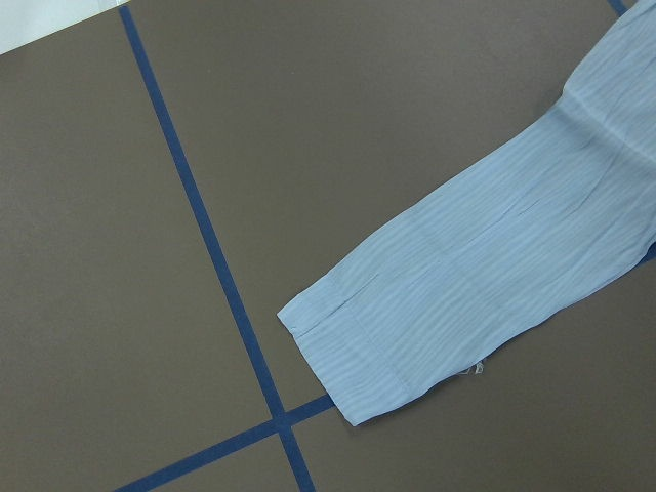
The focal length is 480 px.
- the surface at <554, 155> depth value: 0.376 m.
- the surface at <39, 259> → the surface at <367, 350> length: 0.270 m.
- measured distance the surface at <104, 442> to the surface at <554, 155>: 0.403 m.
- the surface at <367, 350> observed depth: 0.346 m.
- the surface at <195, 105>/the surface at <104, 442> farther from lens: The surface at <195, 105>.
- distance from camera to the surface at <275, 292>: 0.363 m.
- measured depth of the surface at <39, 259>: 0.381 m.
